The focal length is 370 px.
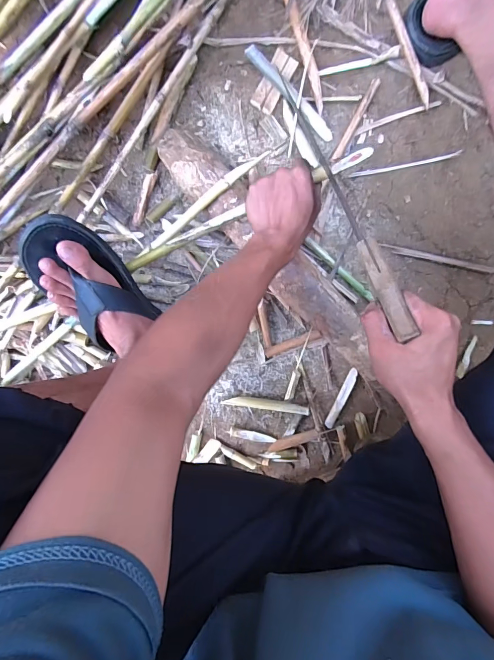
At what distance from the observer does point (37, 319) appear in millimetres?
575

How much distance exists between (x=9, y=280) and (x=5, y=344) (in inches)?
4.11

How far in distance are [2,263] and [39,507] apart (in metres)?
0.51

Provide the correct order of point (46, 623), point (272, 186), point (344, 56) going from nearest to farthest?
point (46, 623) → point (272, 186) → point (344, 56)

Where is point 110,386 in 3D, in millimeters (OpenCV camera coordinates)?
(-101, 42, 276)

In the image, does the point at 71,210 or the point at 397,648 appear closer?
the point at 397,648

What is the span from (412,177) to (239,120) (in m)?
0.27

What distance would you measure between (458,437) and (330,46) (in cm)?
53.8

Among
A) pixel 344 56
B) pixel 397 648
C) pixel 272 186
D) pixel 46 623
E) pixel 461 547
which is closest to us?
pixel 46 623

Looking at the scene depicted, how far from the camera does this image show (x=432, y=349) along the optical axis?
1.062 feet

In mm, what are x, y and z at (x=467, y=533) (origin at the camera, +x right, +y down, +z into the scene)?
(184, 169, 309)

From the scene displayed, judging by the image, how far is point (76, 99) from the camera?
17.96 inches

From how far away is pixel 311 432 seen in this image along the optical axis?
0.62 metres

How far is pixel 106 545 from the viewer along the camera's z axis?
182mm

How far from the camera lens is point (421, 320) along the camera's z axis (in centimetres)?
33.2

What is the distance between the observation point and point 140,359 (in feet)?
0.95

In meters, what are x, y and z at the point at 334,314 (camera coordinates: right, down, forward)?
(0.124, -0.022, 0.523)

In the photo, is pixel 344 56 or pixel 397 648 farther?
pixel 344 56

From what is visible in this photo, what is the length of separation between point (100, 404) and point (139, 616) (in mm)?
128

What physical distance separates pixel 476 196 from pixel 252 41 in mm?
393

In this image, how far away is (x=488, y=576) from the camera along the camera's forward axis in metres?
0.29

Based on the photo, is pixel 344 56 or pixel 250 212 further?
pixel 344 56

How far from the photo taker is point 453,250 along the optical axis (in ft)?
1.85
